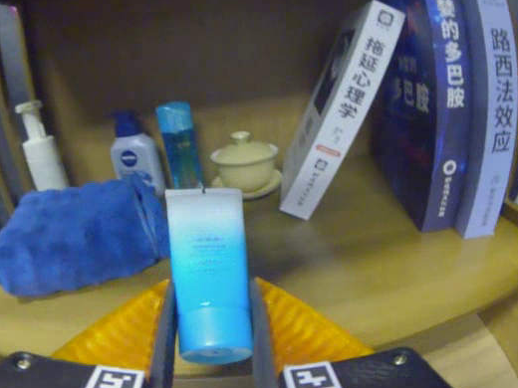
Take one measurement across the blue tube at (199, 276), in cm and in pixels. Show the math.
Physical size ≈ 3.2 cm
Edges: (172, 279), (247, 273)
Apparent size = √((247 − 172)² + (279 − 273)²) = 75 px
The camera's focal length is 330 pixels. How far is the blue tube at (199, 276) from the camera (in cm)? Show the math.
Depth = focal length × physical size ÷ apparent size = 330 × 3.2 ÷ 75 = 14.1 cm
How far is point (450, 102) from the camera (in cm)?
20.4
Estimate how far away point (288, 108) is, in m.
0.448
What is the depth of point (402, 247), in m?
0.242
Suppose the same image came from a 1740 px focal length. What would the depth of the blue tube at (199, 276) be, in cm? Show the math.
Depth = focal length × physical size ÷ apparent size = 1740 × 3.2 ÷ 75 = 74.2 cm
